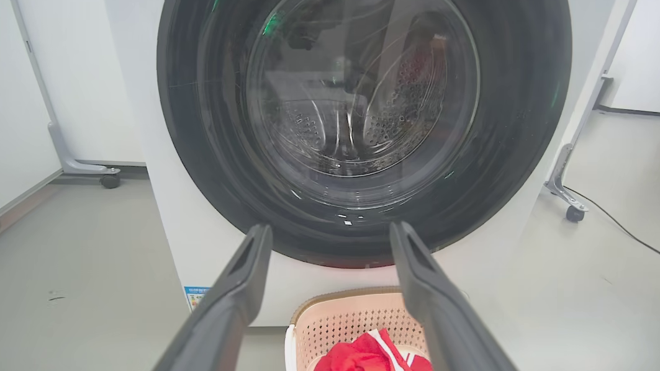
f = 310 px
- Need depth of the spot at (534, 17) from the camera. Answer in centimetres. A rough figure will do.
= 30
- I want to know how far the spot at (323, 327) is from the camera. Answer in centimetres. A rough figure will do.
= 50
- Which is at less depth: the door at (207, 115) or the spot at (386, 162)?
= door at (207, 115)
